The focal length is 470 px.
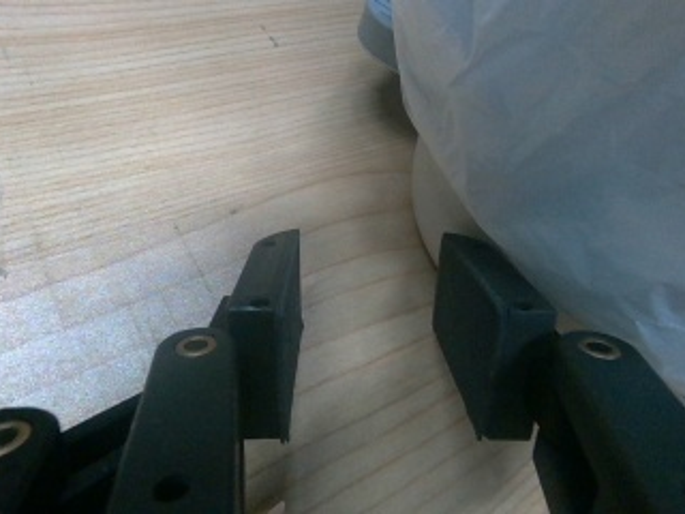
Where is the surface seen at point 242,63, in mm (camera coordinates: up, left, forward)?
(63, 32, 149)

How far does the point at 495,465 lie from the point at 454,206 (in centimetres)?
6.0

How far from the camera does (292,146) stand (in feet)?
0.450

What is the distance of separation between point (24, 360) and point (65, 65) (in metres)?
0.089

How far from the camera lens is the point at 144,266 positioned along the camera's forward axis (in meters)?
0.109

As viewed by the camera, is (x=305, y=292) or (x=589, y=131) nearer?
(x=589, y=131)

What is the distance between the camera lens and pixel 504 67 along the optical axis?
0.069 meters

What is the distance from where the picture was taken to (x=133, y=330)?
0.102 meters

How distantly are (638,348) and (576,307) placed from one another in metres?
0.011

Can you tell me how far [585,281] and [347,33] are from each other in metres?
0.132

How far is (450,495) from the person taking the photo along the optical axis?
10.1 centimetres

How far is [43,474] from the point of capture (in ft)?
0.167

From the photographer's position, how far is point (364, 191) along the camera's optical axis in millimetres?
135

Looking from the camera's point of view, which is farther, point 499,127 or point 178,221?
point 178,221

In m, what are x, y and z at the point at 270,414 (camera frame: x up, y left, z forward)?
(-0.026, 0.012, 0.076)

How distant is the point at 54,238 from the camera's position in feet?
0.353

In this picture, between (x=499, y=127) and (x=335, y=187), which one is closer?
(x=499, y=127)

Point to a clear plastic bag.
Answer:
[600,138]
